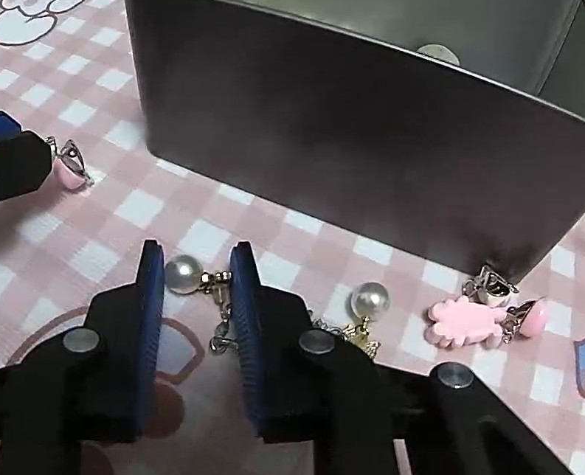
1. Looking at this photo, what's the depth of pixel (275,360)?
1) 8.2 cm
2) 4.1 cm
1)
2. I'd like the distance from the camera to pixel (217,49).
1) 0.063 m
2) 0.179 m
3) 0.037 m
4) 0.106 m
4)
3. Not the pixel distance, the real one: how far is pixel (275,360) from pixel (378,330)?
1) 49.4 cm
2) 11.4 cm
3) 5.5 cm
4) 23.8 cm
3)
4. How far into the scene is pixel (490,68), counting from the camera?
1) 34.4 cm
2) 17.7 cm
2)
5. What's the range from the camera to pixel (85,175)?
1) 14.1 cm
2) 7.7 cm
1)
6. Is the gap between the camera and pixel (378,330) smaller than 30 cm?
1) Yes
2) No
1)
